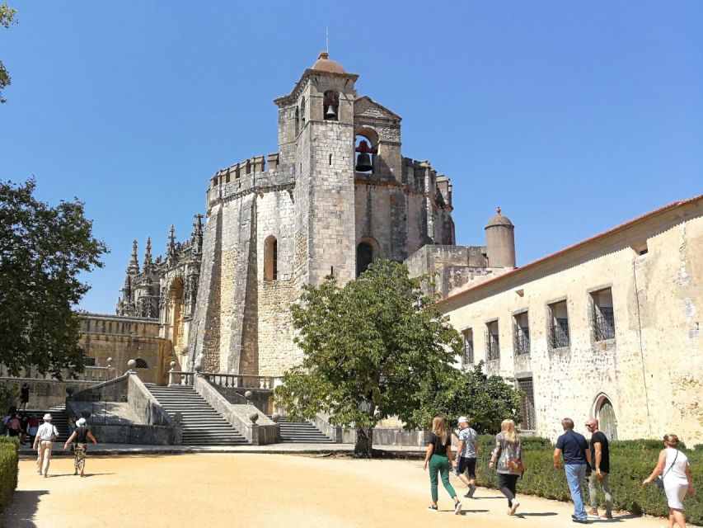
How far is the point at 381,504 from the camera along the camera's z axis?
10.8m

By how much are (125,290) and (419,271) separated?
2995cm

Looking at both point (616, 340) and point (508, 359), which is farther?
point (508, 359)

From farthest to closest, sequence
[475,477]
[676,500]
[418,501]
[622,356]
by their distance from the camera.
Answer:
[622,356], [475,477], [418,501], [676,500]

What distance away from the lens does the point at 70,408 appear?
2422cm

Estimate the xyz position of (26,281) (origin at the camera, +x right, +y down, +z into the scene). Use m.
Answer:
(-8.95, 0.49, 19.31)

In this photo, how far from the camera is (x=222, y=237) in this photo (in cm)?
3822

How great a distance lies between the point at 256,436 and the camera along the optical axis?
23.2m

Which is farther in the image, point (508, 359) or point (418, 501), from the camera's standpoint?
point (508, 359)

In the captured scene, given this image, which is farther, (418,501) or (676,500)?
(418,501)

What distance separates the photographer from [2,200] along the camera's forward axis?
19828 millimetres

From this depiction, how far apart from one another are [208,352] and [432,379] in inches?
748

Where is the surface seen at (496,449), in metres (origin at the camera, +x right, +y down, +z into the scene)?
(2.11, 2.70, 10.21)

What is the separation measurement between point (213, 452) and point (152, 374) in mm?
22552

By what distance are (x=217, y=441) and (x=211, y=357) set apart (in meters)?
13.1

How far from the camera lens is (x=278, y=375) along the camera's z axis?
33.4 metres

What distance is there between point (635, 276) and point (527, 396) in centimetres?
585

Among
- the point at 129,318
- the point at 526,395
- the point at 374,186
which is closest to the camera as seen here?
the point at 526,395

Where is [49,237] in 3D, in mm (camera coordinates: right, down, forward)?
(-8580, -762, 19938)

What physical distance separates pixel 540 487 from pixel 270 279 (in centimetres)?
2502

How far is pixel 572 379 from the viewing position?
750 inches

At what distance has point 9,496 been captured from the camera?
9750 millimetres

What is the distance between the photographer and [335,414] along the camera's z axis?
20.0 m
